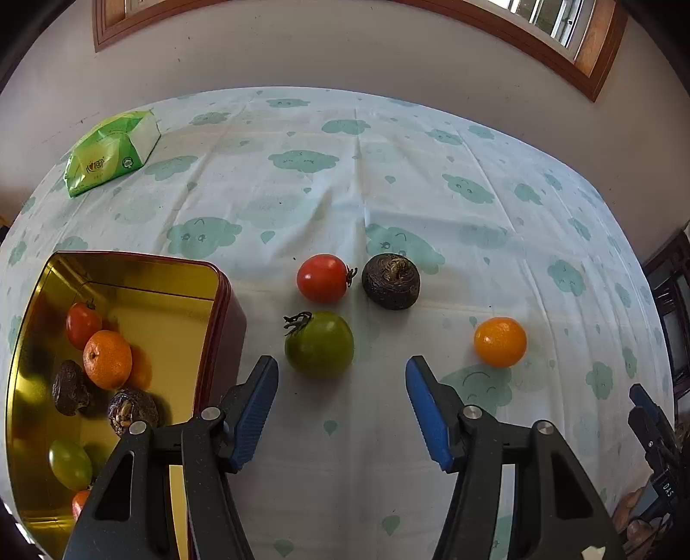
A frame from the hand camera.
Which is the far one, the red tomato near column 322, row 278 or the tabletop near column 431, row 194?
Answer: the tabletop
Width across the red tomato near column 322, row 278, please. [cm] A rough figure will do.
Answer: approximately 3 cm
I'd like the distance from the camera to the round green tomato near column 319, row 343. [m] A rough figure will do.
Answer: approximately 0.13 m
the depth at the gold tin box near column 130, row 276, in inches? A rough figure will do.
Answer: approximately 5 in
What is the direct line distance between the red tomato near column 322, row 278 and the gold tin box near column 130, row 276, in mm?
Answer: approximately 133 mm
